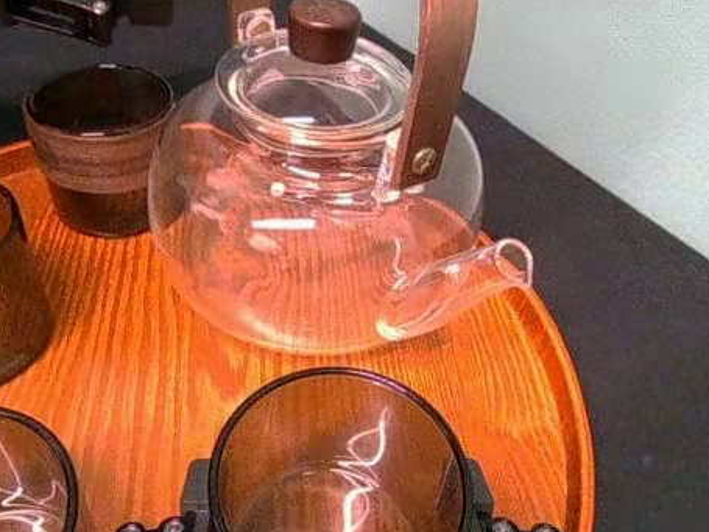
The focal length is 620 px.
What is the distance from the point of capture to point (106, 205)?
0.916ft

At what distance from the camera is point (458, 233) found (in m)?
0.232

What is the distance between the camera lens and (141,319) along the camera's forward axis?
259 millimetres

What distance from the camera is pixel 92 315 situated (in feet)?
0.846

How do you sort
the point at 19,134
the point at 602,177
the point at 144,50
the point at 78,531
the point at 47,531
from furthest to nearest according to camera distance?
the point at 144,50
the point at 602,177
the point at 19,134
the point at 47,531
the point at 78,531

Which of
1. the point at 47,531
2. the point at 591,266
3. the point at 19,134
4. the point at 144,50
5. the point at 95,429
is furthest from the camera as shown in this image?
the point at 144,50

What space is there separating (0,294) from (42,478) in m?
0.070

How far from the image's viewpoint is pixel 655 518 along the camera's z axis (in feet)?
0.728

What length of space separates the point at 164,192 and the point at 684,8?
0.899ft

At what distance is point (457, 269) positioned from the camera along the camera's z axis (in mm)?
203

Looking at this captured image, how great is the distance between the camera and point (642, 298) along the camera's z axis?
310 millimetres

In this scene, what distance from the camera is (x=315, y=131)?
214mm

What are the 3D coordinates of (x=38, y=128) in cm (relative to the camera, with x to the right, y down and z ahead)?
(-13.5, -5.9, 25.6)

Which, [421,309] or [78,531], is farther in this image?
[421,309]

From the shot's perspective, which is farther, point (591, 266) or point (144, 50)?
point (144, 50)

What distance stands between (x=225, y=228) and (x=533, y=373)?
0.141 m

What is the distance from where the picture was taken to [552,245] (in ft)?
1.100

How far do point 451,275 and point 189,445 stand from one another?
11.2cm

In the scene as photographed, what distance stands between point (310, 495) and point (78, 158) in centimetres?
17.3

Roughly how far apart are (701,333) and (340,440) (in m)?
0.199

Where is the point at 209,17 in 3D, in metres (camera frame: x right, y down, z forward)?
(-0.123, -0.209, 0.519)

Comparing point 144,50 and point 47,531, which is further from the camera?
point 144,50

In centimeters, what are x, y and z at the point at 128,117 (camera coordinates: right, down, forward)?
(-11.8, -7.7, 31.6)
